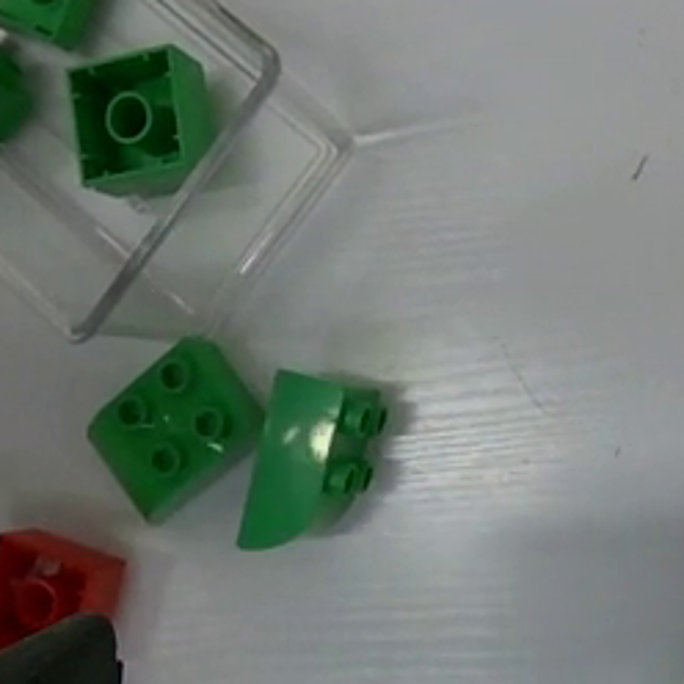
I'm curious, is the green brick located at (186,417) narrower than 0.02 metres? True or false?

False

Toward which side of the image, left or right, must the green brick located at (186,417) move to be horizontally centred?

Right

